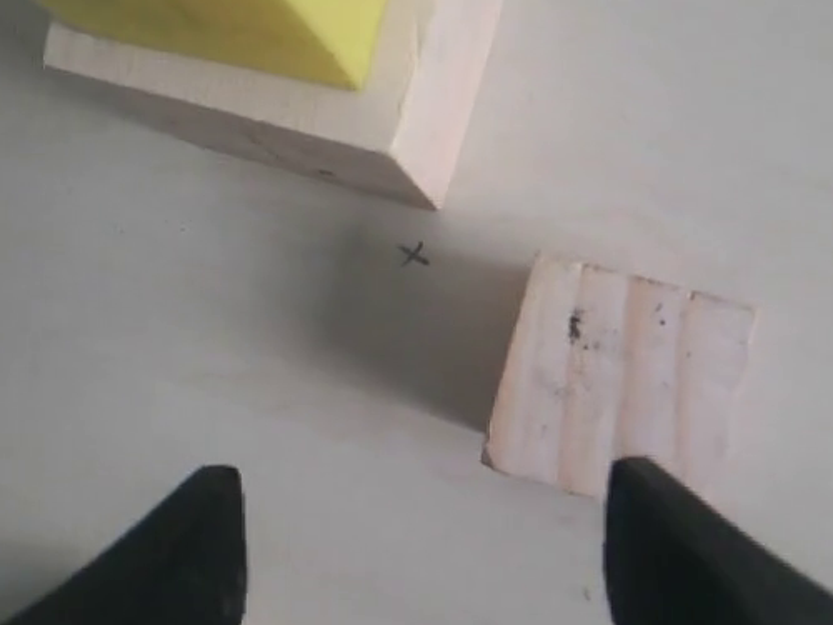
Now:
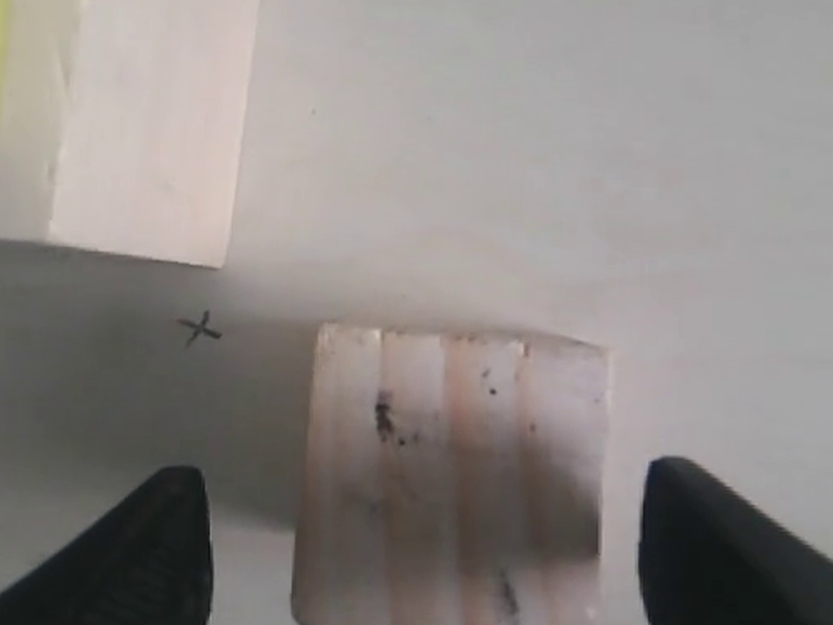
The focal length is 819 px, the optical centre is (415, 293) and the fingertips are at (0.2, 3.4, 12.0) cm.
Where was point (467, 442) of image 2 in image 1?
[636, 356]
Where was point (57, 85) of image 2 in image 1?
[412, 51]
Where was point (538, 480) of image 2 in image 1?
[686, 393]
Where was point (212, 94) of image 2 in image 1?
[467, 73]
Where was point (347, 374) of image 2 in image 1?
[552, 291]
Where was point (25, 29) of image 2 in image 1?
[398, 8]
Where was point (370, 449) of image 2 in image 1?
[561, 347]
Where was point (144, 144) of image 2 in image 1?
[435, 101]
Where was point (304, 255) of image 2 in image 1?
[504, 211]
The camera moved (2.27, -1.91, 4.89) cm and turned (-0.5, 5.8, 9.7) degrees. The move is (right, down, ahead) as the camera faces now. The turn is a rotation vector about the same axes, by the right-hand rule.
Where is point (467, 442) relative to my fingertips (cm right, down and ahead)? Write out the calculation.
Same point in image 1: (636, 356)
Lens distortion: small
Corrected for the turn = (636, 356) rotated by (0.5, -5.8, -9.7) degrees = (556, 317)
Shift in y = 317 - 442 = -125 px
Pixels from centre = 317 - 293 = 24 px
Depth = (focal length * move down - pixels from centre * move ahead) / shift = (819 * (-1.91) - 24 * 4.89) / (-125) = (-1564.29 - 117.36) / (-125) = -1681.65 / (-125) = 13.5 cm
Right of the camera = (x - centre x) * depth / focal length = (467 - 415) * 13.5 / 819 = 0.9 cm
Down from the camera = (y - centre y) * depth / focal length = (442 - 293) * 13.5 / 819 = 2.5 cm
From the fingertips = (right, down, depth) - fingertips = (0.9, 2.5, 13.5) - (0.2, 3.4, 12.0) = (0.7, -0.9, 1.5) cm
Would closing now pinch that exact spot? no
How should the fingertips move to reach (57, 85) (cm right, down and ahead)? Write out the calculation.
Same point in image 1: (412, 51)
Lens distortion: small
Corrected for the turn = (412, 51) rotated by (0.5, -5.8, -9.7) degrees = (287, 52)
Shift in x = 287 - 57 = 230 px
Pixels from centre = 287 - 415 = -128 px
Depth = (focal length * move right - pixels from centre * move ahead) / shift = (819 * 2.27 - (-128) * 4.89) / 230 = (1859.13 - (-625.92)) / 230 = 2485.05 / 230 = 10.8 cm
Right of the camera = (x - centre x) * depth / focal length = (57 - 415) * 10.8 / 819 = -4.7 cm
Down from the camera = (y - centre y) * depth / focal length = (85 - 293) * 10.8 / 819 = -2.7 cm
From the fingertips = (right, down, depth) - fingertips = (-4.7, -2.7, 10.8) - (0.2, 3.4, 12.0) = (-4.9, -6.1, -1.2) cm
Would closing now pinch that exact spot? no
